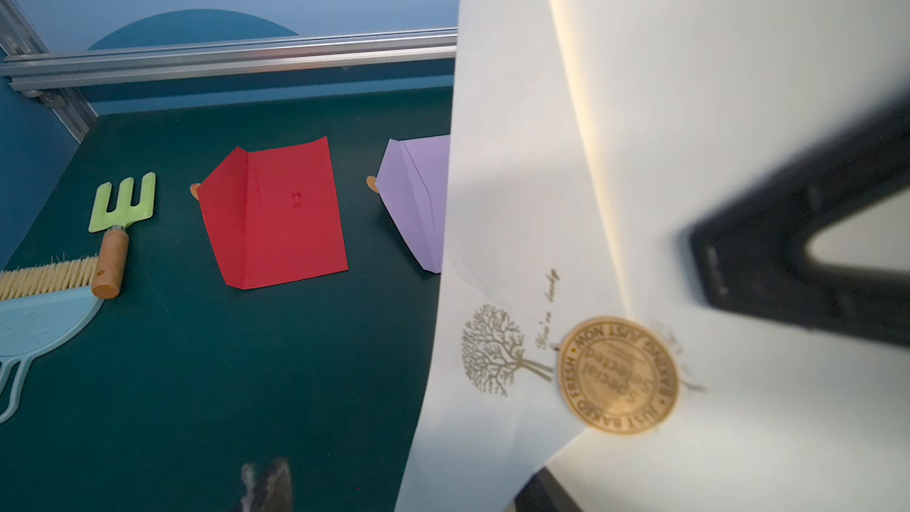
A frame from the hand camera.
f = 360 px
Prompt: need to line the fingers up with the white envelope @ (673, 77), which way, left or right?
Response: Right

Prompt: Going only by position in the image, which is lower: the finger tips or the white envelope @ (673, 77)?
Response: The finger tips

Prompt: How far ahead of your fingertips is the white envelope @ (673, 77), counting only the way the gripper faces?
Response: 0.6 in

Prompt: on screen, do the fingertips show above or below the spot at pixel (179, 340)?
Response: Below

